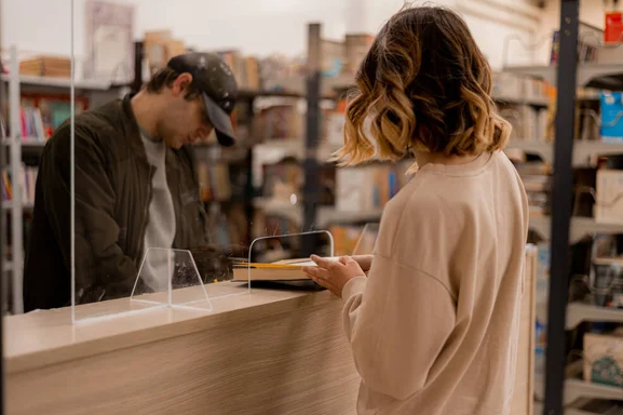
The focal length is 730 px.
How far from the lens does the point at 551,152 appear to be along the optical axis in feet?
12.9

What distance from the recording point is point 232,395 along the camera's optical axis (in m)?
1.45

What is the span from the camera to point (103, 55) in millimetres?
2361

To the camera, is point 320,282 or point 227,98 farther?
point 227,98

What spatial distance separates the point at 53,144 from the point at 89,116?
17 centimetres

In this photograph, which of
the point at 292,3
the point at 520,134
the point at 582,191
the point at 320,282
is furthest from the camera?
the point at 520,134

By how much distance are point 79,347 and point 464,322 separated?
63 cm

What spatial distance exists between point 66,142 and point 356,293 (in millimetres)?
926

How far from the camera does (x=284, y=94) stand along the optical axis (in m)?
4.08

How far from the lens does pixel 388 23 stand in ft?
4.32

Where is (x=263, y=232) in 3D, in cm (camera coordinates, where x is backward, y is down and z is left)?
(-176, 6, 11)

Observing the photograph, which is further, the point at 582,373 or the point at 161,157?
the point at 582,373

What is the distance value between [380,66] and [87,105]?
123 cm

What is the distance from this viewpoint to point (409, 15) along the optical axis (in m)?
1.29

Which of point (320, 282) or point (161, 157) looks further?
point (161, 157)

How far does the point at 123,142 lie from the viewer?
6.33ft

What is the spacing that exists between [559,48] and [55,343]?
3.39 meters

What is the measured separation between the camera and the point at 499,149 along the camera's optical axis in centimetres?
138

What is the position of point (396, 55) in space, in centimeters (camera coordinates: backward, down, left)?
(-127, -26, -15)

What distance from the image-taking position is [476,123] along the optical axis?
126cm

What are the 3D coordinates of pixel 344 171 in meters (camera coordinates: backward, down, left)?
(-4.53, -0.22, -0.21)

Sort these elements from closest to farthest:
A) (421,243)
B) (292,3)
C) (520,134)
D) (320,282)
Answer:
(421,243) → (320,282) → (292,3) → (520,134)

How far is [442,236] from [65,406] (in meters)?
0.66
